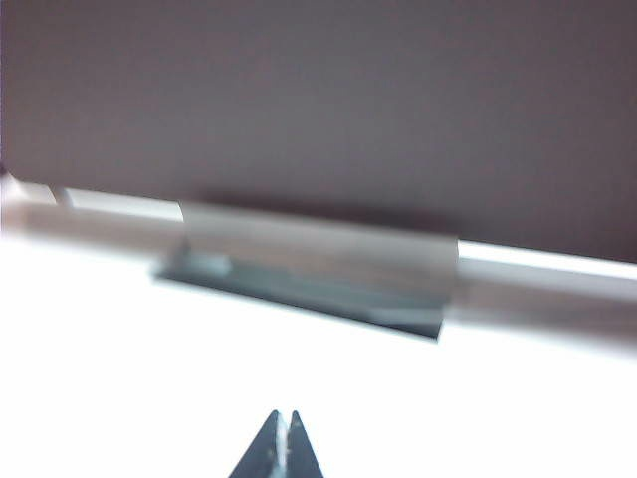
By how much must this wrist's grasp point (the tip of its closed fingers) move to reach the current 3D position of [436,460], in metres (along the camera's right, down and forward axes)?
(0.094, 0.131, 0.248)

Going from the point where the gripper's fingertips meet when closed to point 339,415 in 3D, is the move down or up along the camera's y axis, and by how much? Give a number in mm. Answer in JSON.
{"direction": "down", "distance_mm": 114}

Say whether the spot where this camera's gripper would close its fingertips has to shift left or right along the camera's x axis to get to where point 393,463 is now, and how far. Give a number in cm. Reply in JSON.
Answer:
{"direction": "right", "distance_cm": 6.2}

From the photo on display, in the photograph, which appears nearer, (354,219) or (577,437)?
(577,437)

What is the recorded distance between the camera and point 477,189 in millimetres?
445

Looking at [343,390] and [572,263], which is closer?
[343,390]

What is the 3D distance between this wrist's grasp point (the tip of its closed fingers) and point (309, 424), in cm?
31.1

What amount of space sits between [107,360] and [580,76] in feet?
1.658

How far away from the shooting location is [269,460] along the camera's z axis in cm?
8.0

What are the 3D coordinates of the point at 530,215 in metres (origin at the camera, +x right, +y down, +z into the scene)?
(0.201, -0.021, 0.442)

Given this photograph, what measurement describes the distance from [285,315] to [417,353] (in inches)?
5.78

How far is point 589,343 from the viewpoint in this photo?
40.7 cm

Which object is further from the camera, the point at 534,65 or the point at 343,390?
the point at 343,390

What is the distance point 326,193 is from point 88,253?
367 mm

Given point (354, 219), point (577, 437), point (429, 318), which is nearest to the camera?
point (577, 437)

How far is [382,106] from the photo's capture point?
16.87 inches

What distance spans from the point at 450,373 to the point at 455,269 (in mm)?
129

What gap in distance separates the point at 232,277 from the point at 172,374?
0.144 meters

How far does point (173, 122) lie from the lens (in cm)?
54.5

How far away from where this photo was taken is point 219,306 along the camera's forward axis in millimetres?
516

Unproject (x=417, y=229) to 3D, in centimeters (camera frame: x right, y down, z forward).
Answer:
(10.3, -0.9, 49.8)

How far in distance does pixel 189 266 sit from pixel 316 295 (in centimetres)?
18.5

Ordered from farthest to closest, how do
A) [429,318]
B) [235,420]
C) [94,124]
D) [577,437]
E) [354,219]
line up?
[94,124], [354,219], [429,318], [235,420], [577,437]

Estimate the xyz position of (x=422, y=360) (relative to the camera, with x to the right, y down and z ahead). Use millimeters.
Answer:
(91, 114, 418)

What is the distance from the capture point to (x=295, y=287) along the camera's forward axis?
523 millimetres

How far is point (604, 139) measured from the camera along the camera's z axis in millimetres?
371

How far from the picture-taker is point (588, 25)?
325mm
